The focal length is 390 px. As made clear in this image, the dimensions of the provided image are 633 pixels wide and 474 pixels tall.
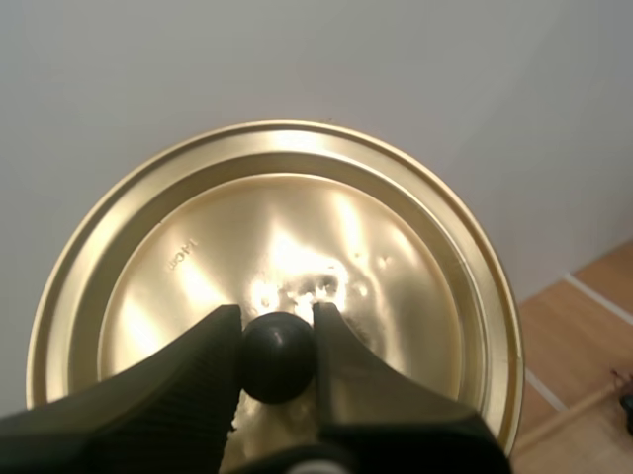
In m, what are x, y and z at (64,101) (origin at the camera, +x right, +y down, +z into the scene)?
(-0.156, -0.081, 0.229)

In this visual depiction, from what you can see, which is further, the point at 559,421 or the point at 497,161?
the point at 559,421

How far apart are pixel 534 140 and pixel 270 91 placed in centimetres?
28.1

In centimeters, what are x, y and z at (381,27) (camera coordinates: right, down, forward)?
(3.9, -14.2, 25.9)

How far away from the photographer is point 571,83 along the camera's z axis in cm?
36.3

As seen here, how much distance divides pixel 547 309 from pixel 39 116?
24.70 inches

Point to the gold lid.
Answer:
(346, 227)

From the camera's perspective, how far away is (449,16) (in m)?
0.275

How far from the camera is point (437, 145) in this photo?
0.334m

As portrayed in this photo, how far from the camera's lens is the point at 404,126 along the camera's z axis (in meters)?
0.309

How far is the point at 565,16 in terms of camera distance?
0.318m

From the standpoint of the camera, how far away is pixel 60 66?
0.221 m

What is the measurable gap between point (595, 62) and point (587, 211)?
0.705 ft

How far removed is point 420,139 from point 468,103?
51 mm

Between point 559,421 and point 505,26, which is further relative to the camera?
point 559,421

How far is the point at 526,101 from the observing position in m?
0.350

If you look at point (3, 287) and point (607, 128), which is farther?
point (607, 128)

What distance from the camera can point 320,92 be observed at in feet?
0.875
